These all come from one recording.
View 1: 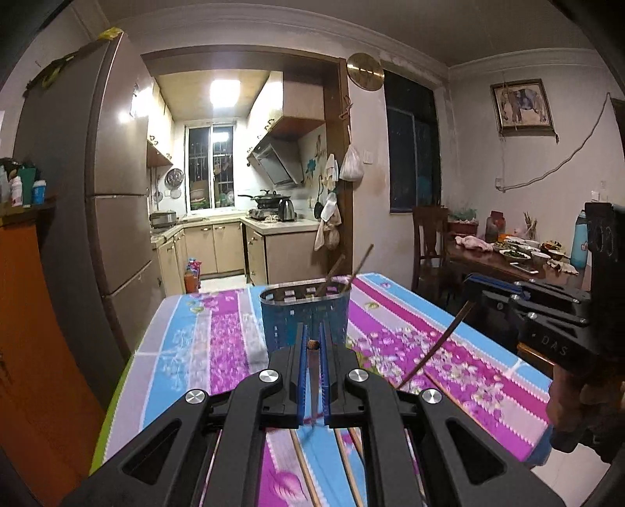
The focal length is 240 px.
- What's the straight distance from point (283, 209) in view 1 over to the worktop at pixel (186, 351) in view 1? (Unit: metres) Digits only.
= 1.86
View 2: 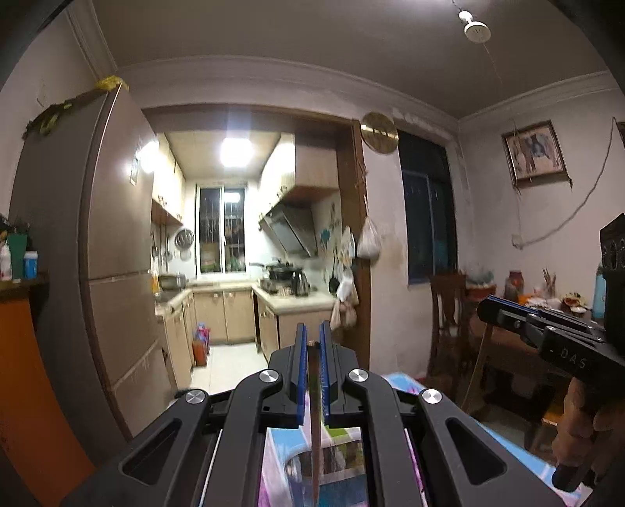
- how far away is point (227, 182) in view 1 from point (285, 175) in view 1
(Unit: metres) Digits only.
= 1.40
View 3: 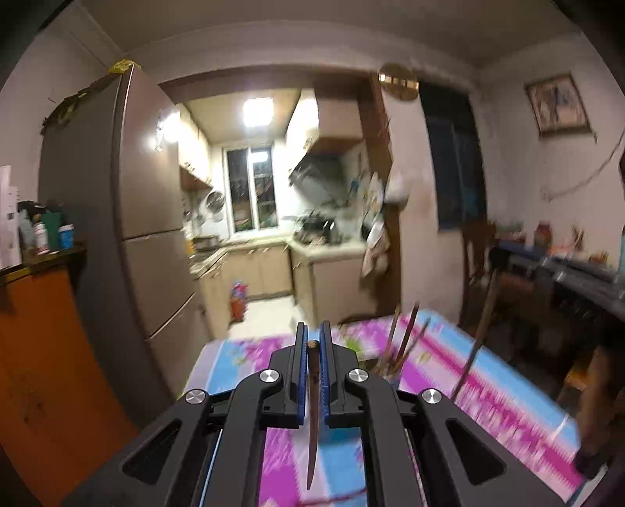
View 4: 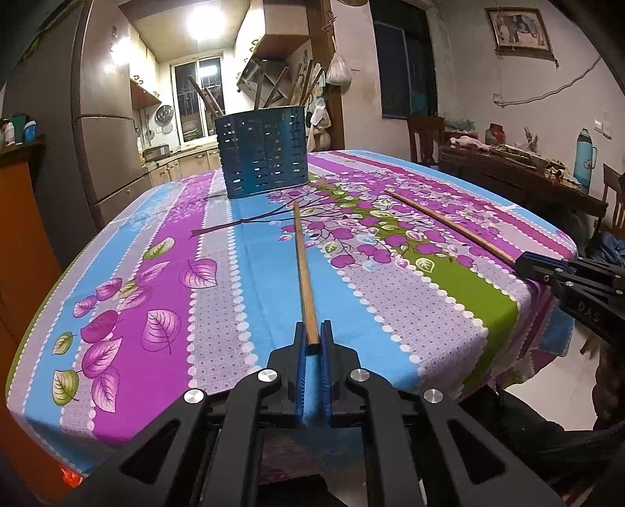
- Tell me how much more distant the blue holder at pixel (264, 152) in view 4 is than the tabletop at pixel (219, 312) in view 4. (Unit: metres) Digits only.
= 0.19
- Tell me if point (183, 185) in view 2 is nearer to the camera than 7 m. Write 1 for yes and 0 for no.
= 1
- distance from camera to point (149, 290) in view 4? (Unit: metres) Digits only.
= 0.18
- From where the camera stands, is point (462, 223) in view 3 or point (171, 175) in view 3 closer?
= point (171, 175) in view 3
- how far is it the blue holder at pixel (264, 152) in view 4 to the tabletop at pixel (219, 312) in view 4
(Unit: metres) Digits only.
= 0.29
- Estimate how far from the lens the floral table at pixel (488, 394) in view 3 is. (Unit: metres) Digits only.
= 0.35
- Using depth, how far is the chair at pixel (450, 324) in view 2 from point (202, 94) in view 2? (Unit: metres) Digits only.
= 2.59
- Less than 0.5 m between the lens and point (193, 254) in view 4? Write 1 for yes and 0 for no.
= 1
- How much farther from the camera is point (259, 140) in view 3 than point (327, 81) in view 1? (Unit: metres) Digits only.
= 1.73
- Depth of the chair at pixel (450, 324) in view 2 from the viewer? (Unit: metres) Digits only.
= 1.82
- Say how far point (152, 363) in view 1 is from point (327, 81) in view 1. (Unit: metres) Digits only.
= 2.06
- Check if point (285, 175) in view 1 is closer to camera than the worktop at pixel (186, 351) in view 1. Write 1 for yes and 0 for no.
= 0
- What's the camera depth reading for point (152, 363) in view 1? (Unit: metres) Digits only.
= 0.38
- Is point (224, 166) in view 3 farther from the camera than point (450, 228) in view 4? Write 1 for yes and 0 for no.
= 1
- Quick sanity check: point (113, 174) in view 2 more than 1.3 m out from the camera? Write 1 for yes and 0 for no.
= 0
